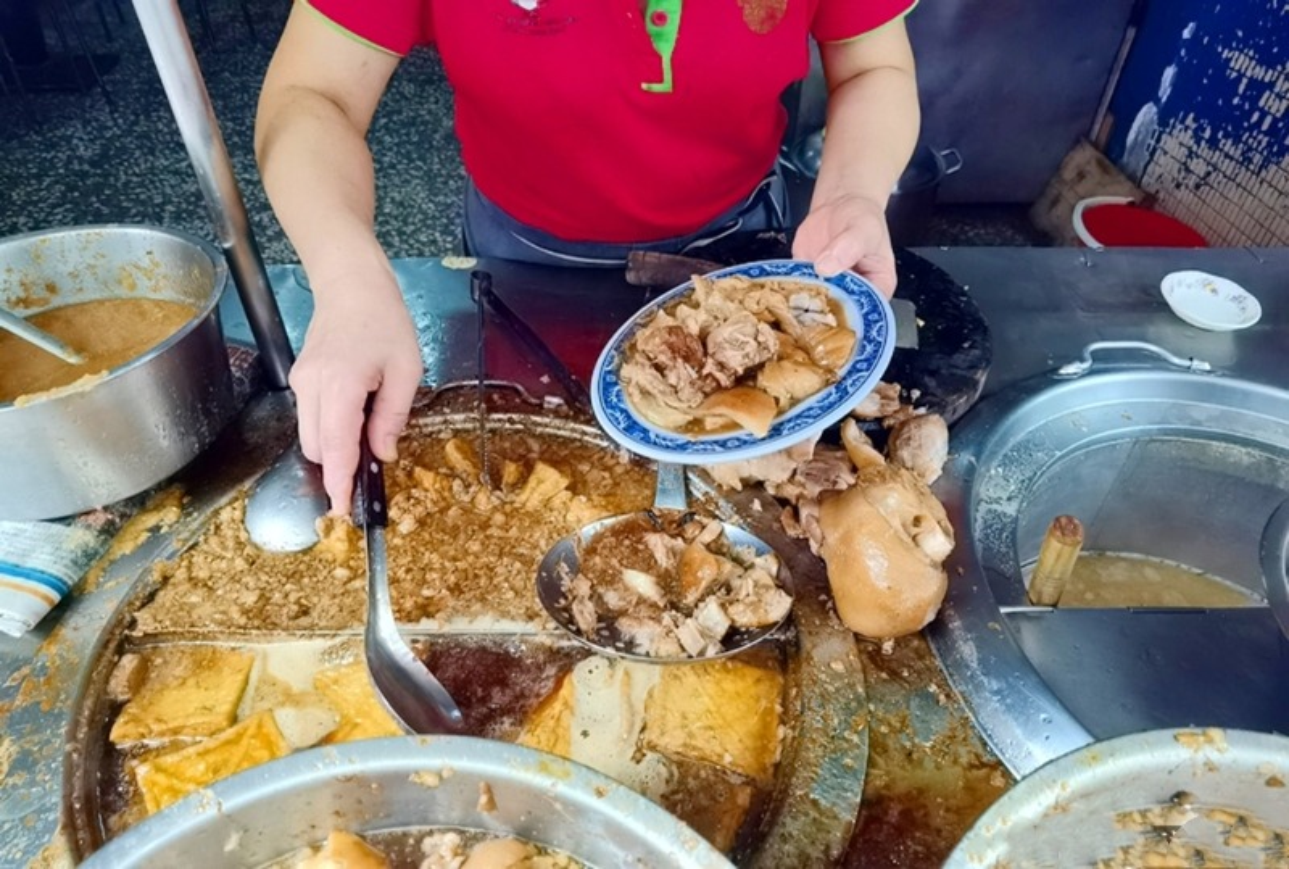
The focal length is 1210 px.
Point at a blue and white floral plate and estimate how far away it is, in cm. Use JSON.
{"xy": [785, 424], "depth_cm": 83.3}
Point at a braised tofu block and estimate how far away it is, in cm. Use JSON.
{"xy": [208, 761], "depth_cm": 74.0}
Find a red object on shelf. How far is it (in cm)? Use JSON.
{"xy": [1131, 226], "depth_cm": 187.5}
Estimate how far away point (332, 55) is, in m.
0.942
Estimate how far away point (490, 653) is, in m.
0.814
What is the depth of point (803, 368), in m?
0.865
